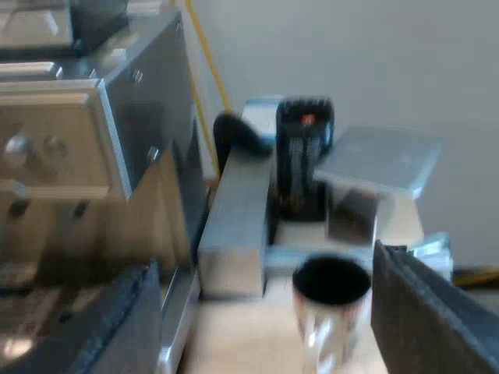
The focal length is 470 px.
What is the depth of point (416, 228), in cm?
71.4
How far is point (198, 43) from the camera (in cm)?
116.8
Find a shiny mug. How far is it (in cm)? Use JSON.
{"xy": [331, 312], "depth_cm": 45.5}
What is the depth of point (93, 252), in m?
0.59
